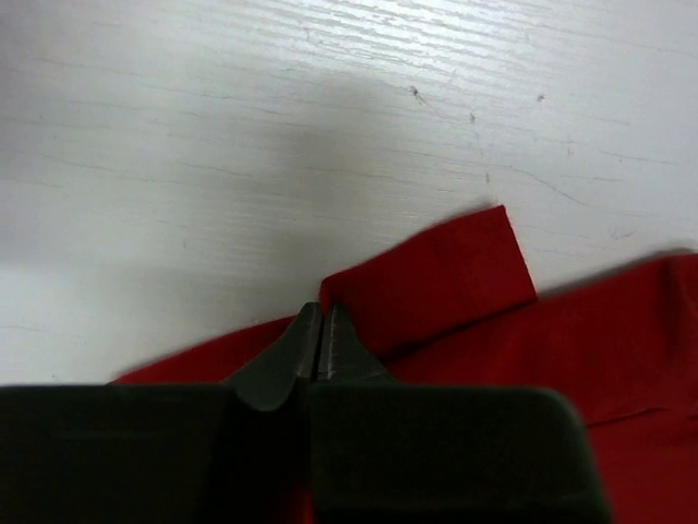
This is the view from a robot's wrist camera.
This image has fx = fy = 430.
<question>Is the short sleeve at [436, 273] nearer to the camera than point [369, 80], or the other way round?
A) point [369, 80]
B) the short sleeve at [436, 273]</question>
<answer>A)</answer>
